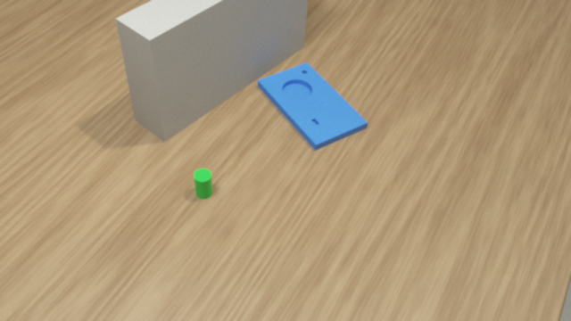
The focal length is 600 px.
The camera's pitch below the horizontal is 47 deg.
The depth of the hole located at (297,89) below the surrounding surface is 0.6 cm.
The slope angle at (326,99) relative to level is 0 deg.
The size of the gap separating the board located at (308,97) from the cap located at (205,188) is 10.9 cm.
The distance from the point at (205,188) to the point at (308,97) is 16.2 cm.
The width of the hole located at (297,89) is 3.2 cm.
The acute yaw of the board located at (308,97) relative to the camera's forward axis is 35 deg.
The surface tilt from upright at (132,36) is 1 deg.
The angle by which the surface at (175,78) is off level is 90 deg.
